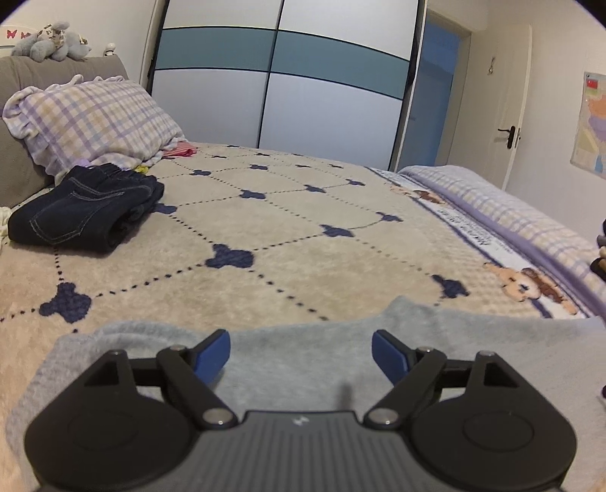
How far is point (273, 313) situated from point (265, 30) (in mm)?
1776

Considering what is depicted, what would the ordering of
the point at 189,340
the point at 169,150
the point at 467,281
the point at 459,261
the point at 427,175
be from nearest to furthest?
1. the point at 189,340
2. the point at 467,281
3. the point at 459,261
4. the point at 169,150
5. the point at 427,175

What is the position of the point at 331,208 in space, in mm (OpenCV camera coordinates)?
(66, -125, 598)

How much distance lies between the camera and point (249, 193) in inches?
23.39

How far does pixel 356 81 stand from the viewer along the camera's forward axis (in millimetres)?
1451

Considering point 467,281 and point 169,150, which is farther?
point 169,150

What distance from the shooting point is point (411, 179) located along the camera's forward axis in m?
1.214

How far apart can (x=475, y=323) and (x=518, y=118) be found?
212.0 cm

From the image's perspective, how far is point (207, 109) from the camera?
147.6 cm

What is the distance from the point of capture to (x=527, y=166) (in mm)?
1463

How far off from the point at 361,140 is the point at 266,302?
1659mm

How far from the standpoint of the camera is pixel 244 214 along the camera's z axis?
0.477 meters

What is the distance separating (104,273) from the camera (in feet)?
0.854

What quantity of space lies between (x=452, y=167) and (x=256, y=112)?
118.5 centimetres

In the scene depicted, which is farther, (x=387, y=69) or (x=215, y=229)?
(x=387, y=69)

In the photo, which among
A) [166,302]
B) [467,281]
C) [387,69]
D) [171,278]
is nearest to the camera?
[166,302]

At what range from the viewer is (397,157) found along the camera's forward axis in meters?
1.720

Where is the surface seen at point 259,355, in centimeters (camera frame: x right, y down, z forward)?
(-3.0, 6.5, 19.6)

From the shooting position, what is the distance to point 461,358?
22.6 cm

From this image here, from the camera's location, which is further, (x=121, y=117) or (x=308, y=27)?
(x=308, y=27)

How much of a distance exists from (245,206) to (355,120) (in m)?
1.403

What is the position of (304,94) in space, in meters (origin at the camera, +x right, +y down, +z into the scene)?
(0.022, -1.037, 1.478)

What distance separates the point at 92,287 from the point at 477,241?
2.461 feet
